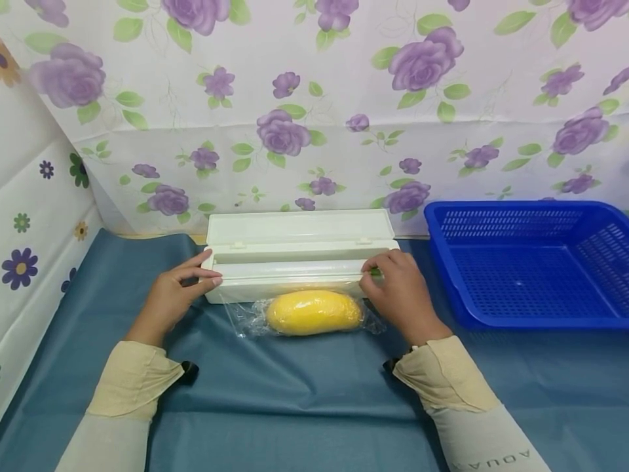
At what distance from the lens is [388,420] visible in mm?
448

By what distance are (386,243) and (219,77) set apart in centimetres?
39.2

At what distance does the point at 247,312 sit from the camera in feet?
1.708

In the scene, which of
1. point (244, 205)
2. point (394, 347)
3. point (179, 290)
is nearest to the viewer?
point (179, 290)

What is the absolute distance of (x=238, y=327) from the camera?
501mm

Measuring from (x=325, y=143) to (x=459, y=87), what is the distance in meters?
0.196

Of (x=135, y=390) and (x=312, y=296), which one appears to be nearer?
(x=135, y=390)

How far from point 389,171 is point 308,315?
305mm

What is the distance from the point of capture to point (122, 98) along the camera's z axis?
1.352 feet

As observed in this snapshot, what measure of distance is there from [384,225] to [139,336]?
0.438 meters

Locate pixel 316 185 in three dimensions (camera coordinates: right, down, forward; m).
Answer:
(0.002, -0.101, 0.582)

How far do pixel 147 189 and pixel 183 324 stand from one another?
0.271 meters

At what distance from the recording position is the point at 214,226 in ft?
1.843

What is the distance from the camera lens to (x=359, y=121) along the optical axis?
482 millimetres

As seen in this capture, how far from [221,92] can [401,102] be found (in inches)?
9.89

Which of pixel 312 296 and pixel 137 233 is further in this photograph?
pixel 137 233

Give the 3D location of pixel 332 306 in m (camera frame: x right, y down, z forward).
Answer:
(0.026, 0.118, 0.493)

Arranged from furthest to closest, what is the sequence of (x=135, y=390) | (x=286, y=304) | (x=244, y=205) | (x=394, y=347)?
(x=244, y=205)
(x=394, y=347)
(x=286, y=304)
(x=135, y=390)

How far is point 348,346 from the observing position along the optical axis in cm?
52.8

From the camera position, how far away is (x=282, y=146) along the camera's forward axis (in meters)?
0.514

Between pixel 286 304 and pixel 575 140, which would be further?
pixel 575 140

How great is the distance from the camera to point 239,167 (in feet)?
1.747

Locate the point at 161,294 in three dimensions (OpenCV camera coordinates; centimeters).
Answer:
(-21.1, 8.9, 42.4)
